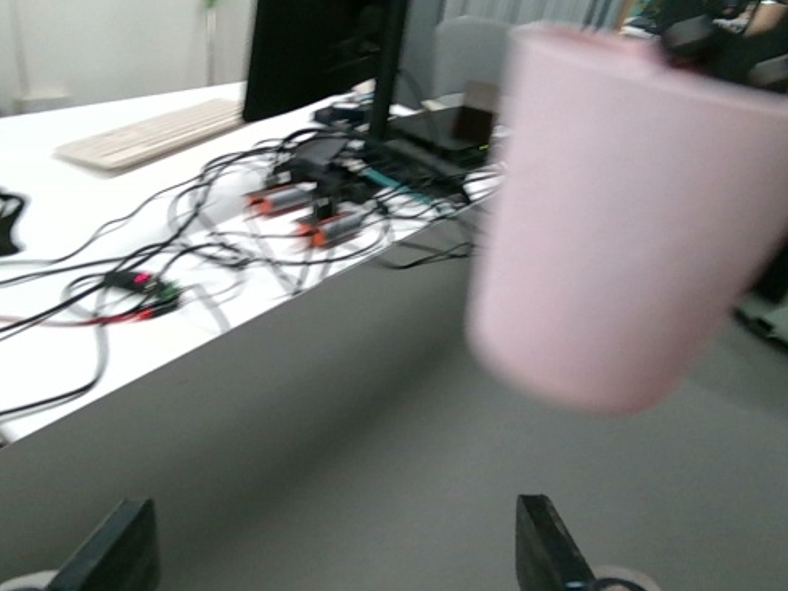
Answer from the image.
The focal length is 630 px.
How far left or right of the fingertips is the pink cup seen at (656, 182)? 8.6 centimeters right
What's the forward offset of the pink cup seen at (656, 182) from the fingertips along the tool axis? 1.2 centimeters
How far above or below the gripper's pointing line does the pink cup seen at (656, 182) sit in the in-hand camera? 9.4 centimeters up
